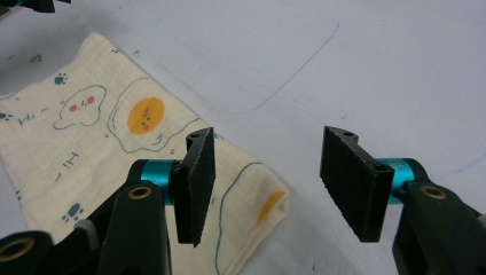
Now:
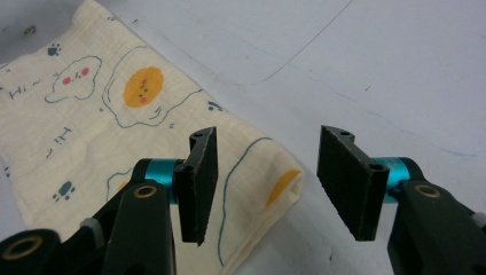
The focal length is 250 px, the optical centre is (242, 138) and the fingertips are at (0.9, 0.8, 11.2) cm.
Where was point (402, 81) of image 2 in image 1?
[374, 111]
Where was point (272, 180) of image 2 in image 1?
[261, 200]
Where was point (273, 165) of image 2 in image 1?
[262, 186]
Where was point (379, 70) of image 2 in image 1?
[354, 100]
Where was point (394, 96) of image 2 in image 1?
[367, 124]
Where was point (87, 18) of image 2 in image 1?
[92, 50]
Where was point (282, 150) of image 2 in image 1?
[270, 173]
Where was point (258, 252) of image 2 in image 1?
[250, 264]
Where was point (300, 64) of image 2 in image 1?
[286, 95]
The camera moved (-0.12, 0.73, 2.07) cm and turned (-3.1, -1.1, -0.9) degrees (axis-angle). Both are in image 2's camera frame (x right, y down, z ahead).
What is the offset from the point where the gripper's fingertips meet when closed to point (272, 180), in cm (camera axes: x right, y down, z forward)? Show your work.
Same point in image 1: (261, 200)
Lens distortion: small
With the camera's turn undone = (261, 200) rotated by (3.1, 1.1, 0.9) degrees = (265, 186)
Disparity in x = 265 - 272 = -7 px, too small to triangulate
Depth ≈ 12.8 cm
Right of the camera = (x - centre x) * depth / focal length = (272 - 242) * 12.8 / 250 = 1.5 cm
Down from the camera = (y - centre y) * depth / focal length = (180 - 138) * 12.8 / 250 = 2.2 cm
Offset = (right, down, depth) - fingertips = (1.5, 2.2, 12.8) - (0.9, 0.8, 11.2) = (0.6, 1.4, 1.6) cm
Between the fingers? maybe
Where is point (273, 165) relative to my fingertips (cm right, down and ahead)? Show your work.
Same point in image 1: (262, 186)
Lens distortion: small
With the camera's turn undone = (262, 186) rotated by (3.1, 1.1, 0.9) degrees = (266, 173)
Disparity in y = 173 - 165 = 8 px, too small to triangulate
Depth ≈ 13.1 cm
Right of the camera = (x - centre x) * depth / focal length = (273 - 242) * 13.1 / 250 = 1.6 cm
Down from the camera = (y - centre y) * depth / focal length = (165 - 138) * 13.1 / 250 = 1.4 cm
Offset = (right, down, depth) - fingertips = (1.6, 1.4, 13.1) - (0.9, 0.8, 11.2) = (0.7, 0.6, 1.9) cm
Between the fingers? no
